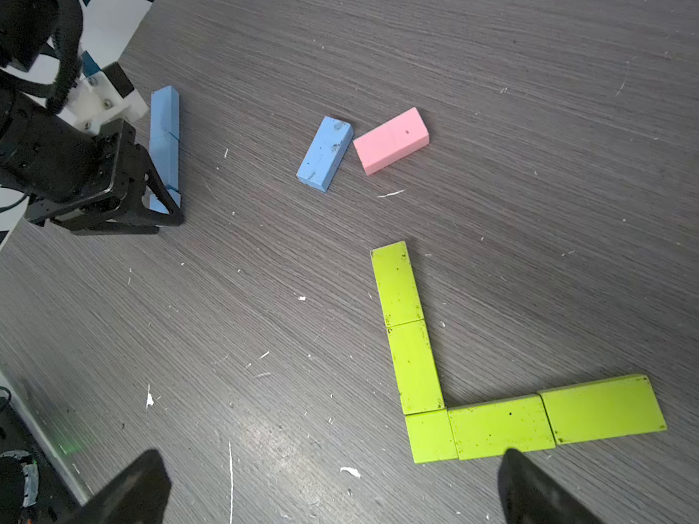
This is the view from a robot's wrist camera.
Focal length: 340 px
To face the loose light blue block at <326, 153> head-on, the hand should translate 0.02 metres left and 0.04 metres up.
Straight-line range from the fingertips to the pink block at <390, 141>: 0.26 metres.
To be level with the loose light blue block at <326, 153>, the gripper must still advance 0.26 metres.
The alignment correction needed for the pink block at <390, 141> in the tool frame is 0.04 metres right and 0.05 metres up.
